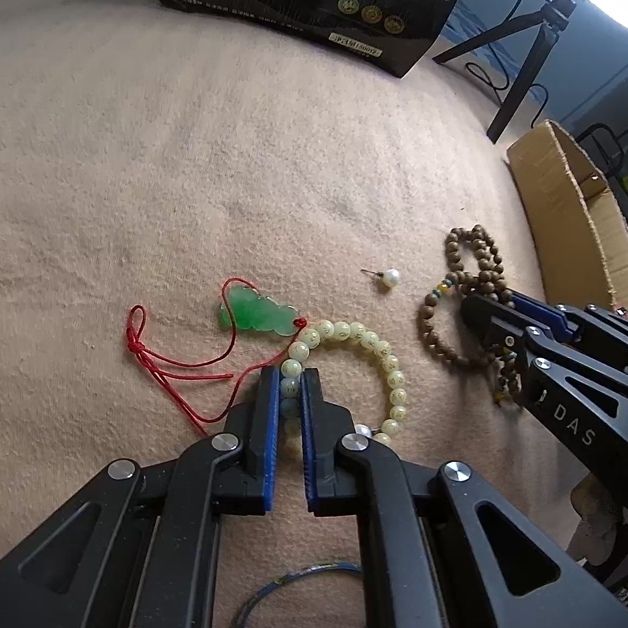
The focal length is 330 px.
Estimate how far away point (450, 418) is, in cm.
14.3
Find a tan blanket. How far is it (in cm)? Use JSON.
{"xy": [70, 169], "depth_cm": 12.4}
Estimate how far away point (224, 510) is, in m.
0.065
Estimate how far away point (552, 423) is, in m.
0.081
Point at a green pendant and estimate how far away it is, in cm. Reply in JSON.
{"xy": [256, 312], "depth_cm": 13.0}
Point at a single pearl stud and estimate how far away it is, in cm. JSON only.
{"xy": [391, 278], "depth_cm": 15.1}
